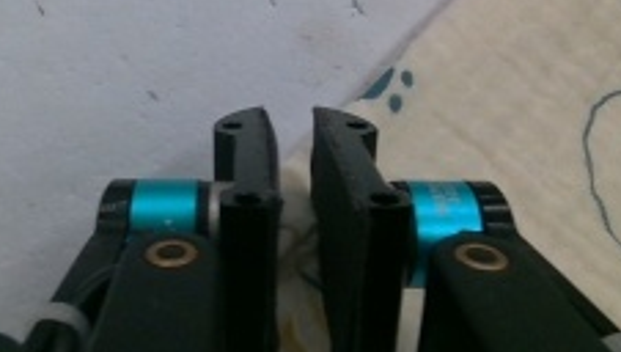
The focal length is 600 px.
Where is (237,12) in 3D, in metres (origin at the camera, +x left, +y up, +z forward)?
(0.017, 0.038, 0.134)

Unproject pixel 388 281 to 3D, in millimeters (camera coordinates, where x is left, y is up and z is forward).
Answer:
(-9, -13, 78)

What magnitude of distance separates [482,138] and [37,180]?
8.6 centimetres

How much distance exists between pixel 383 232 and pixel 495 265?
0.043 feet

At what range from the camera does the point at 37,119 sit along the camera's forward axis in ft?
0.363

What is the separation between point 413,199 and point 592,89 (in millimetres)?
80

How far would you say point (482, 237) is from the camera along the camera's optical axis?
77mm

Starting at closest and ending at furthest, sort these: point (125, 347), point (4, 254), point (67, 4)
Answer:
1. point (125, 347)
2. point (4, 254)
3. point (67, 4)

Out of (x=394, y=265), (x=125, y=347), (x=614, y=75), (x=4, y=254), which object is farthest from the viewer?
(x=614, y=75)

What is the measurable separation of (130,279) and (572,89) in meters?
0.113

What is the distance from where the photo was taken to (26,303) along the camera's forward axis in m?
0.097

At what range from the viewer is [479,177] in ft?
0.380

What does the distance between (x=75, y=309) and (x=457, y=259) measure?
4.4cm

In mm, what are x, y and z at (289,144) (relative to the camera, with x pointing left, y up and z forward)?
(4, 6, 113)

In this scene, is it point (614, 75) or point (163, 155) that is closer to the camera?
point (163, 155)

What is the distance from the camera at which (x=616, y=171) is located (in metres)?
0.127

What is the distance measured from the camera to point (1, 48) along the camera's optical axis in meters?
0.115

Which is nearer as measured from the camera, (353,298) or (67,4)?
(353,298)

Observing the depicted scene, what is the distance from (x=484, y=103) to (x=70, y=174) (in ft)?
0.278

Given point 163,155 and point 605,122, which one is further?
point 605,122

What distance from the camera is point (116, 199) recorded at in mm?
78

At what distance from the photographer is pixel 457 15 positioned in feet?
0.490

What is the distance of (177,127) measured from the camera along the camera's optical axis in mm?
118
